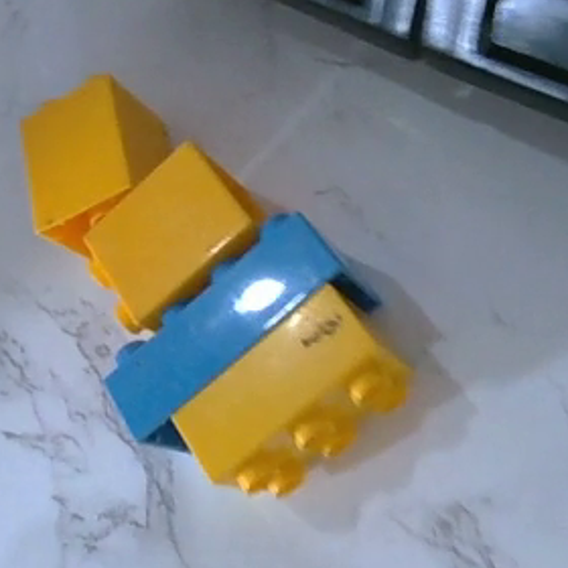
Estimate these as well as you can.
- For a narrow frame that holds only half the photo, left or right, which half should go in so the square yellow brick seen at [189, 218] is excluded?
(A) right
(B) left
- (A)
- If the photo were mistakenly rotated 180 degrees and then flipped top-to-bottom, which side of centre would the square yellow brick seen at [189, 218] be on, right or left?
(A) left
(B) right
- (B)
